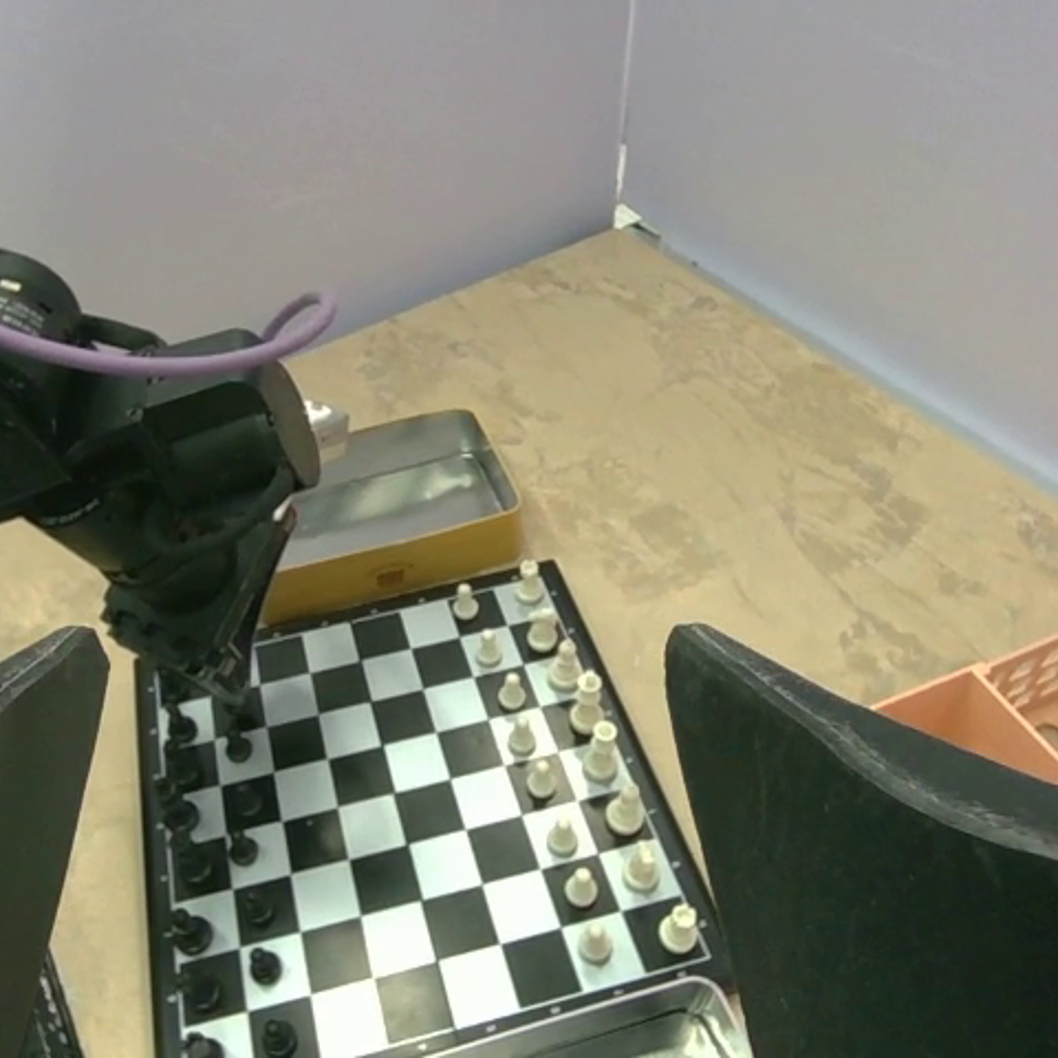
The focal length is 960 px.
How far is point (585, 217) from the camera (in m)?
0.970
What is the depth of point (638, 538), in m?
0.667
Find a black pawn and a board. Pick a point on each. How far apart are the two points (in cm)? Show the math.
Black pawn: at (267, 968), depth ≈ 46.9 cm
Board: at (424, 926), depth ≈ 48.2 cm
Gap in the image plane ≈ 7.9 cm
Depth gap = 48.2 - 46.9 = 1.3 cm
Total distance = √(gap in the image plane² + depth gap²) = √(7.9² + 1.3²) = 8.0 cm
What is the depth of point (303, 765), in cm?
55.1
